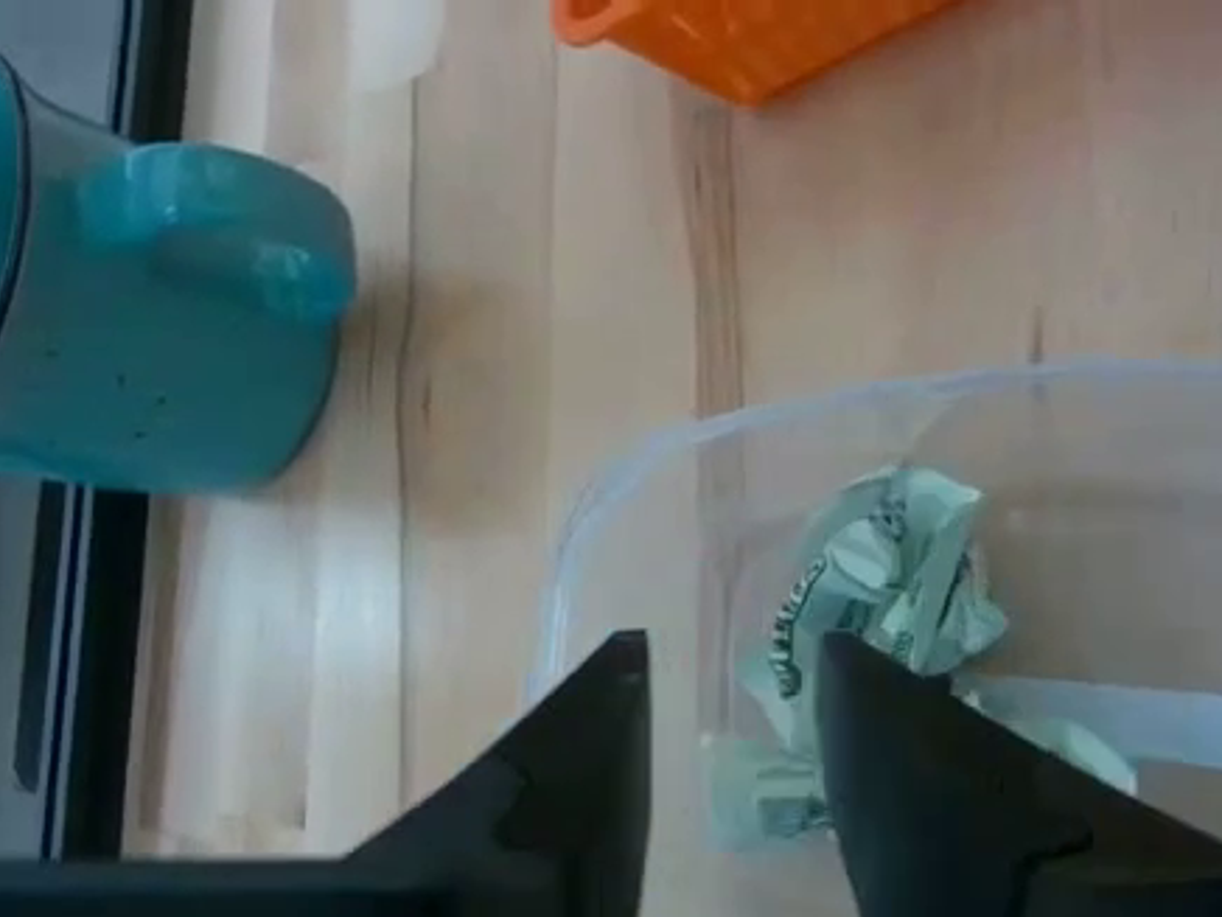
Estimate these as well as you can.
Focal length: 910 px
- Which side should I shove the teal cup from, right or left, so it slides out of the frame across the closer side edge?
- right
- Which vertical edge of the picture, right or left, is nearest to the handle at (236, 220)?
- left
